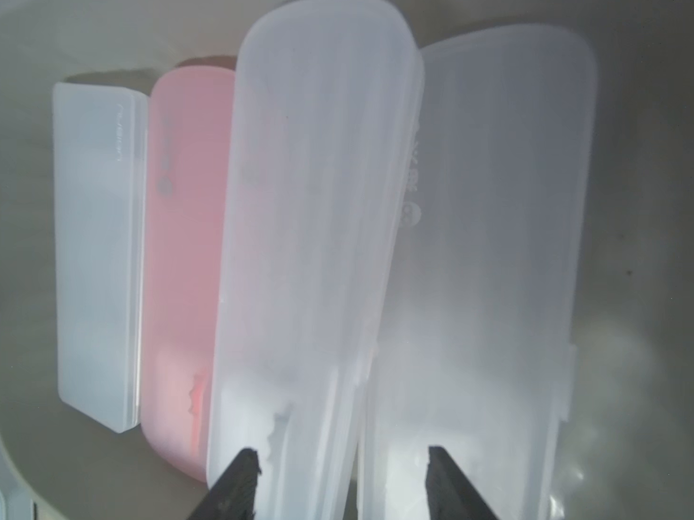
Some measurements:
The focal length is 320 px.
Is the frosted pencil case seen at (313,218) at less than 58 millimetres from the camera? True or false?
false
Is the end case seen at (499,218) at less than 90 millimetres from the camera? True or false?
false
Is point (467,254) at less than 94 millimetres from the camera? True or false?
false
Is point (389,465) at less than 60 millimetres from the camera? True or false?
false
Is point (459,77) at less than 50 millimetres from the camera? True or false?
false
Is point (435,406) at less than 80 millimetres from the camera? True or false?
false
